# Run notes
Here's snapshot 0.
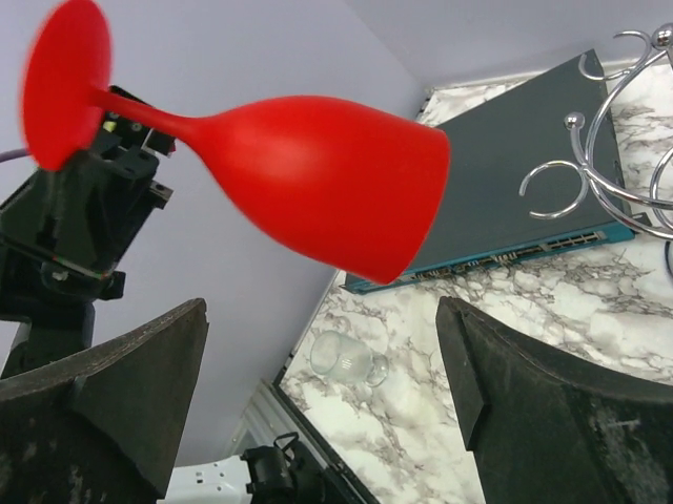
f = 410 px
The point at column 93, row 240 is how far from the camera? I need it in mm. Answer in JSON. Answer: {"value_mm": 238}
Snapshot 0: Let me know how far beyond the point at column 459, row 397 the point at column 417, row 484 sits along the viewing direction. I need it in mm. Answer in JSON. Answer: {"value_mm": 413}
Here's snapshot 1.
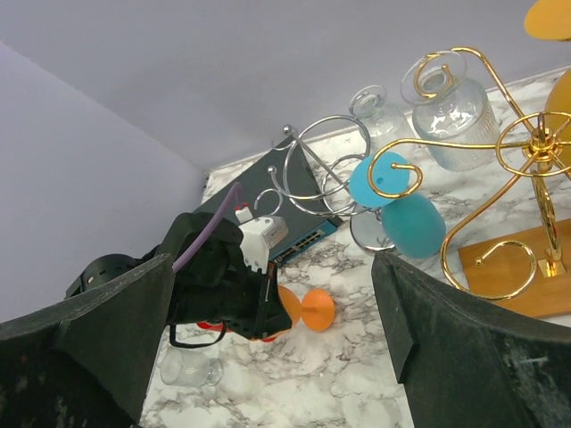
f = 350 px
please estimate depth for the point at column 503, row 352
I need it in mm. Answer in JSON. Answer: {"value_mm": 61}
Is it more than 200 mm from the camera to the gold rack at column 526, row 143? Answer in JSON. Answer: {"value": true}
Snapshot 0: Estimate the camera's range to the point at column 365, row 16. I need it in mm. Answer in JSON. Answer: {"value_mm": 797}
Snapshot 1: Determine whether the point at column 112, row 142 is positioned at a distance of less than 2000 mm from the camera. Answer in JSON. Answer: {"value": true}
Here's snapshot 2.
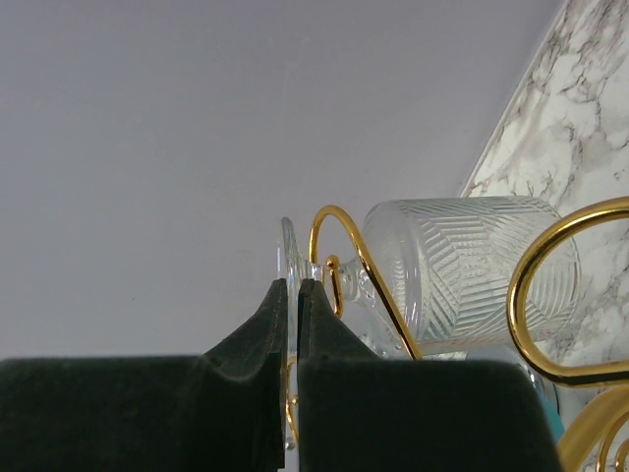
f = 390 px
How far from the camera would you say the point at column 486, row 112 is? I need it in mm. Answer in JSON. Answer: {"value_mm": 514}
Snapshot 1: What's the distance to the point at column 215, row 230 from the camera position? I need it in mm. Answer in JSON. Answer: {"value_mm": 351}
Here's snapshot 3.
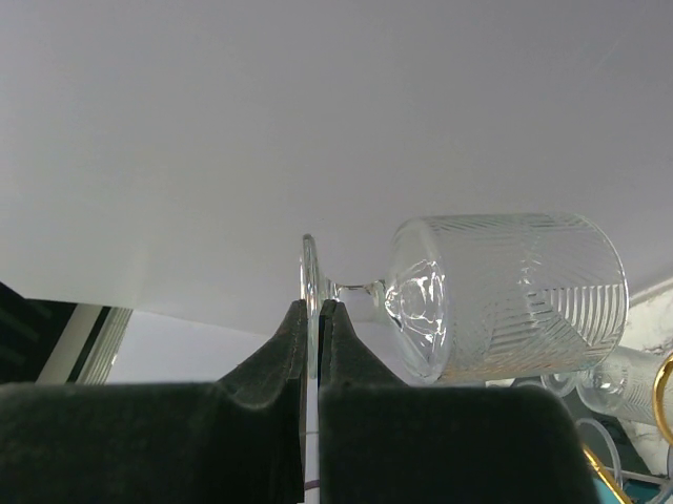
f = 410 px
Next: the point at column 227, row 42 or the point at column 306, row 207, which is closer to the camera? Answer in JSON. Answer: {"value": "point at column 227, row 42"}
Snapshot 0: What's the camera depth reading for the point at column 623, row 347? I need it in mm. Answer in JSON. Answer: {"value_mm": 440}
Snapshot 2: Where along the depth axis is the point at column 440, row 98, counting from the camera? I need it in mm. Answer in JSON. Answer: {"value_mm": 484}
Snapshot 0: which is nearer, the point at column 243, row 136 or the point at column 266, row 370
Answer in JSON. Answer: {"value": "point at column 243, row 136"}
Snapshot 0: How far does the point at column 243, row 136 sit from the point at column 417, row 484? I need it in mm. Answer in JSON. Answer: {"value_mm": 533}
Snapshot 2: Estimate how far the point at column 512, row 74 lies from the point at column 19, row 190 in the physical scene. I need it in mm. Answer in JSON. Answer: {"value_mm": 611}
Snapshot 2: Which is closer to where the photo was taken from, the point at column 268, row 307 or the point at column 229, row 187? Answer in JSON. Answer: {"value": "point at column 268, row 307"}
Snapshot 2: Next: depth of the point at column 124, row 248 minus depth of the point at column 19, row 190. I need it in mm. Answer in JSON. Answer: {"value_mm": 93}
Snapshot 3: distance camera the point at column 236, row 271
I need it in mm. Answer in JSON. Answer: {"value_mm": 782}
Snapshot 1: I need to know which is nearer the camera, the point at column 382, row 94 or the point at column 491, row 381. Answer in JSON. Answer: {"value": "point at column 491, row 381"}
